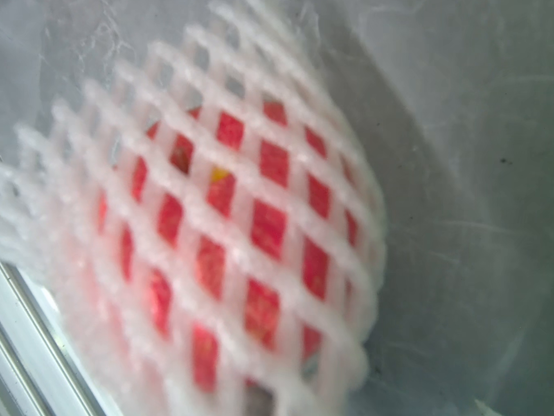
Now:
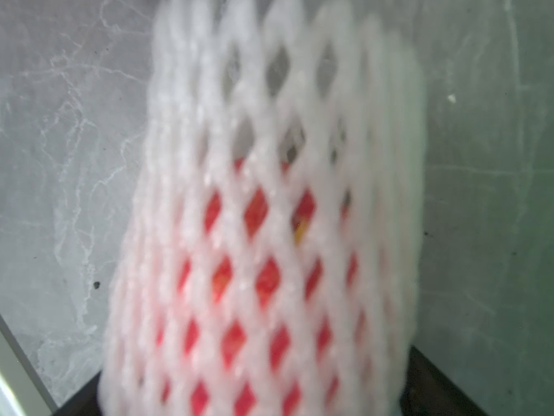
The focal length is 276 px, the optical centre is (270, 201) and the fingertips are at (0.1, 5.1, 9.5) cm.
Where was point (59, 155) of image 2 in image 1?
[97, 81]
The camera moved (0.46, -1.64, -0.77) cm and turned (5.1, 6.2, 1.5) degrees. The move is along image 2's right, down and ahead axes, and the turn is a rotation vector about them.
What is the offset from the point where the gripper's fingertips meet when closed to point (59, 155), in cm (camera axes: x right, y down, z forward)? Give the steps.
Same point in image 1: (97, 81)
Lens distortion: small, but non-square pixels can throw off triangulation
Depth by eye ~ 11.8 cm
Right of the camera ~ -9.0 cm
Down from the camera ~ -1.8 cm
Offset = (right, down, depth) - fingertips = (-9.0, -1.8, 11.8) - (0.1, 5.1, 9.5) = (-9.1, -6.9, 2.3) cm
If I closed now, would that point be between the fingertips? no
